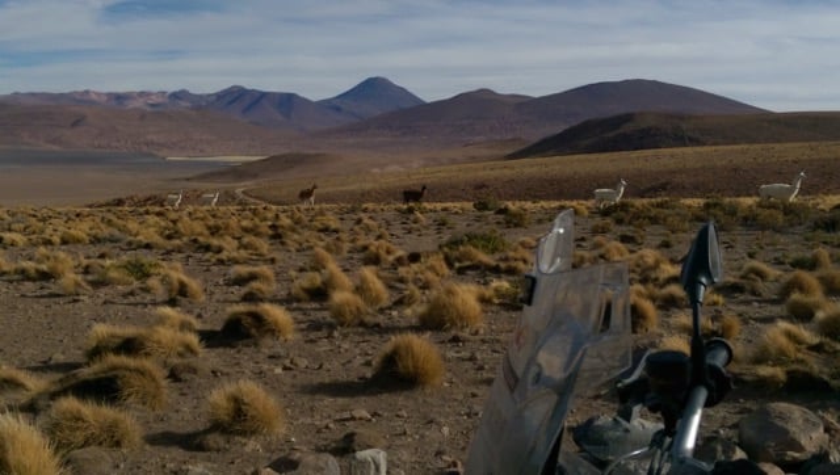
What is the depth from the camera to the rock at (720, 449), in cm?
629.3
